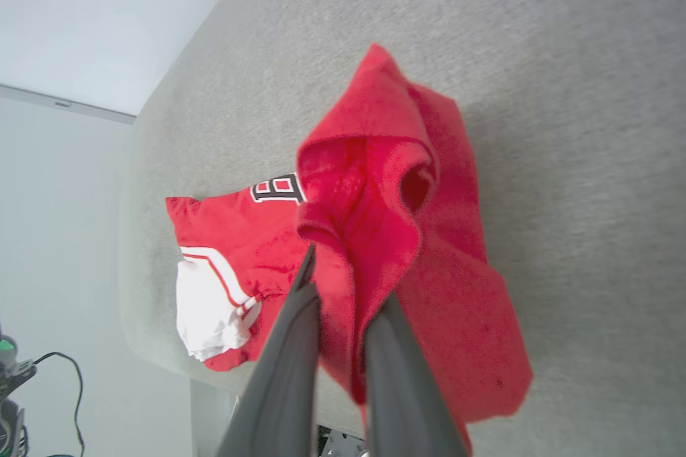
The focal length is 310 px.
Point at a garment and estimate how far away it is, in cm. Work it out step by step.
Location: (243, 248)
Edge pixels: (234, 193), (249, 359)
Size in the image = √((249 - 234)² + (359 - 193)²) = 167 px
Real size ≈ 15.9 cm
Depth = focal length × real size / size in the image = 310 × 15.9 / 167 = 29.5 cm
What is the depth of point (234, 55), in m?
0.338
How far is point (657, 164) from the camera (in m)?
0.115
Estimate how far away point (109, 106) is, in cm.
94.6
